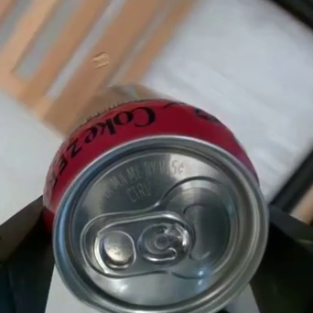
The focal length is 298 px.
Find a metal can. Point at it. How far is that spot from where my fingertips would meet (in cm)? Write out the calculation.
Where the fingertips would meet: at (149, 211), depth ≈ 10.9 cm
Metal can: at (153, 202), depth ≈ 7.5 cm
Ahead = object depth − fingertip depth = 7.5 − 10.9 = -3.4 cm
Right of the fingertips ≈ -0.2 cm
Down from the fingertips ≈ -0.8 cm
Straight-line distance = √(ahead² + right² + down²) = √((-3.4)² + (-0.2)² + (-0.8)²) = 3.5 cm
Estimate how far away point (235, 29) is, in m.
0.352
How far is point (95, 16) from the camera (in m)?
0.197
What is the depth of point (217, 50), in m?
0.355
